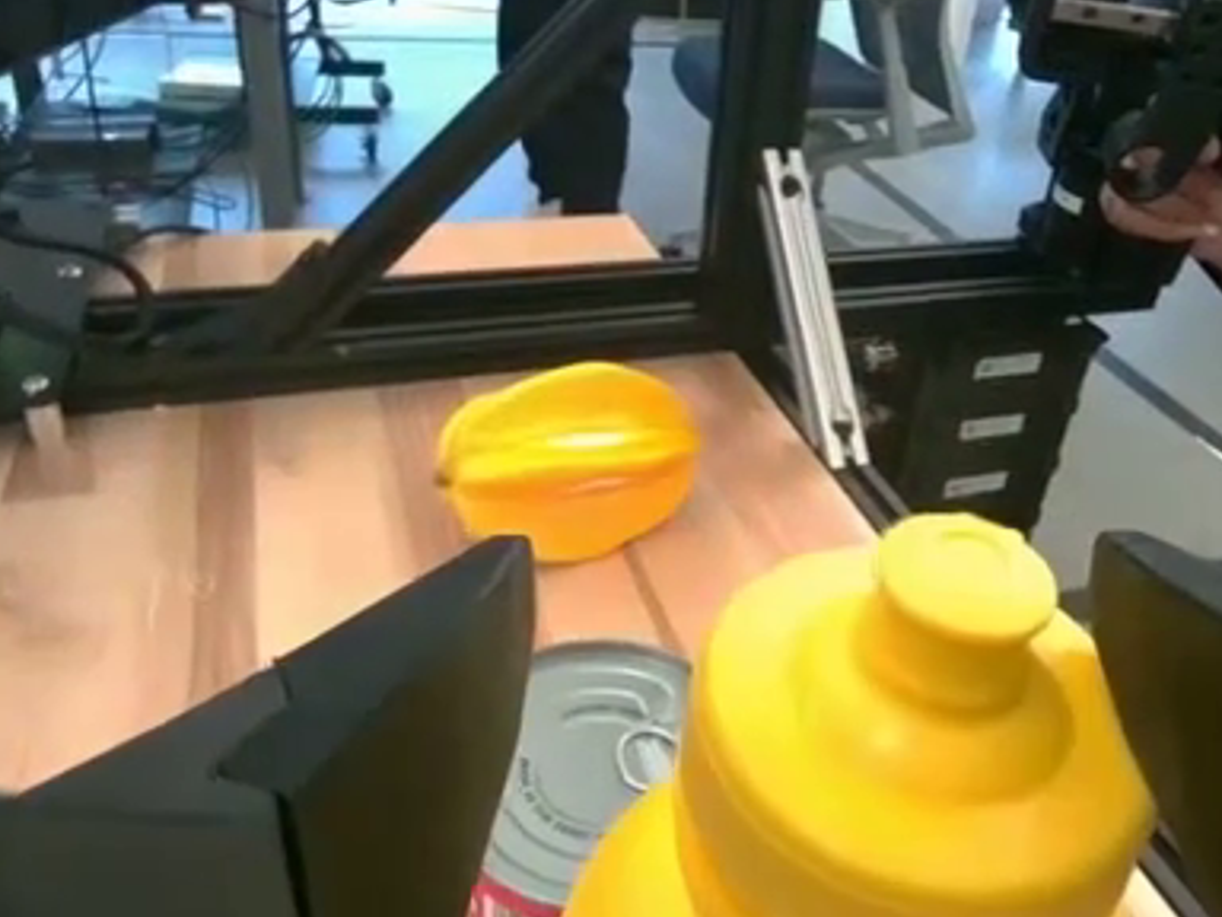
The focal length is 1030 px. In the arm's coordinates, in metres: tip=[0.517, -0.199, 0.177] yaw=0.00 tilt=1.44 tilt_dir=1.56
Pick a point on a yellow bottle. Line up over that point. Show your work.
Yellow bottle: at (892, 765)
Going straight down, the gripper lands at: (826, 585)
Error right in the image ≈ 0.005 m
Error up in the image ≈ -0.021 m
Image right, in the arm's axes = (cos(yaw), sin(yaw)) = (cos(0.00), sin(0.00)) = (1.000, 0.000)
Image up, in the arm's axes = (-sin(yaw), cos(yaw)) = (0.000, 1.000)
Move = error right * image right + error up * image up = 0.005 * (1.000, 0.000) + (-0.021) * (0.000, 1.000) = (0.005, -0.021) m
Target = tip + move = (0.517, -0.199) + (0.005, -0.021) = (0.522, -0.220) m
Length of the move = sqrt(0.005^2 + (-0.021)^2) = 0.022 m
Lined up to begin with (within 0.02 m)? 0.022 >= 0.02, so no
